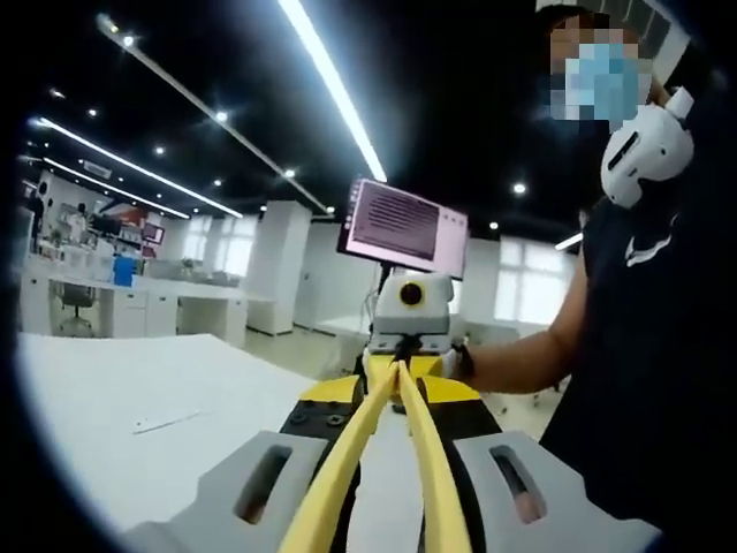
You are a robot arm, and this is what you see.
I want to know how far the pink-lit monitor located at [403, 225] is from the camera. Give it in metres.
1.038 metres
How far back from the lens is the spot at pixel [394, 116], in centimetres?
226.2 centimetres
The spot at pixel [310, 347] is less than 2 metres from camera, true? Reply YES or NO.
NO
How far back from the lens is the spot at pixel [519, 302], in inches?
175.9 inches
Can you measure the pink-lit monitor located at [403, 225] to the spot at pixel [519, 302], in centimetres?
441.5 centimetres
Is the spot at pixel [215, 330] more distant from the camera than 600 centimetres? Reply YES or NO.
NO
